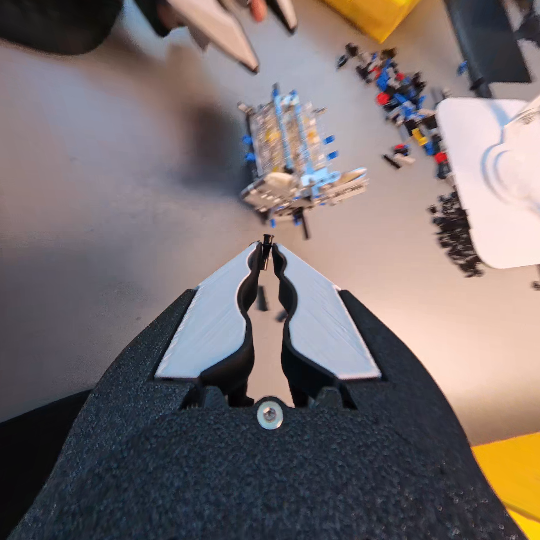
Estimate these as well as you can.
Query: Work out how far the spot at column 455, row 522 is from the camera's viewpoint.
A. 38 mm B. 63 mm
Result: A
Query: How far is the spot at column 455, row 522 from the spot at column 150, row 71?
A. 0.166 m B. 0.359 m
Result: B
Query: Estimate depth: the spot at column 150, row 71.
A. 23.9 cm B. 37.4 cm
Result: A
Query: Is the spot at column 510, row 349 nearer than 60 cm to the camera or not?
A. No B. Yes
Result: B
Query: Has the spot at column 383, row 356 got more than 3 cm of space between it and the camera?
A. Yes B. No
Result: A
